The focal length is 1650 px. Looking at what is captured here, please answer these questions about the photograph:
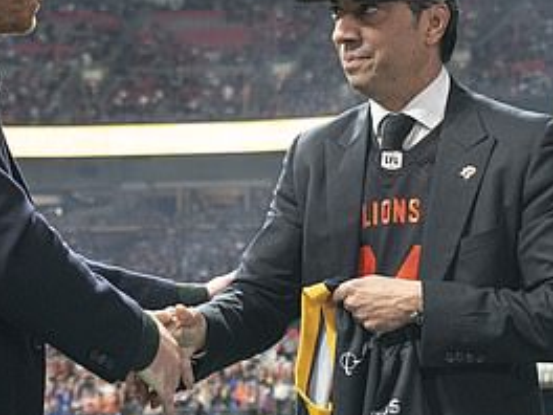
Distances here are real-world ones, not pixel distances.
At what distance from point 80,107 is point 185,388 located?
140ft

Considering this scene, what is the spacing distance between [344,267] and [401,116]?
0.37 metres

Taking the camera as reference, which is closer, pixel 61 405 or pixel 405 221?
pixel 405 221

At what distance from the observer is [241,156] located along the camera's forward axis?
4597 cm

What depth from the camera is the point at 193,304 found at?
4.53 metres

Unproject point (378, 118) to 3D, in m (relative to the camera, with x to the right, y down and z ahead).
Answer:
(0.23, -0.20, 3.79)

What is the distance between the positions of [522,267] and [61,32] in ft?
151

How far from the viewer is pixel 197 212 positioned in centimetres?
4658

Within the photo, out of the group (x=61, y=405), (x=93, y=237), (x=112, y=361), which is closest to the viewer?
(x=112, y=361)

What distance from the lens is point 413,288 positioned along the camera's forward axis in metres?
3.45

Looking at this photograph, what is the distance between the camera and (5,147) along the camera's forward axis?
128 inches

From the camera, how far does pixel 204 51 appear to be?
48.0 meters

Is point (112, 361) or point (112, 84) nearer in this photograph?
point (112, 361)

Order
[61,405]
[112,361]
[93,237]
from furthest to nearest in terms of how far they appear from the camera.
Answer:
[93,237] > [61,405] > [112,361]

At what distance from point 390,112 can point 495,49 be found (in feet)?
135

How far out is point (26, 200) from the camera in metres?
3.15

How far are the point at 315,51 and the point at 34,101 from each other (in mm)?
8070

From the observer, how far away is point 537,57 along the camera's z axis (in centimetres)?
4323

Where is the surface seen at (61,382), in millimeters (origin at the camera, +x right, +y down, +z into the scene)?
(-4996, 4083, 38252)

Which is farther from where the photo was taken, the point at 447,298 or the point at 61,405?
the point at 61,405

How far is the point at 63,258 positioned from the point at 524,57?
41.2m

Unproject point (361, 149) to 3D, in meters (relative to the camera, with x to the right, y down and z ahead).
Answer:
(0.19, -0.13, 3.74)

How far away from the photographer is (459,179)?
11.7ft
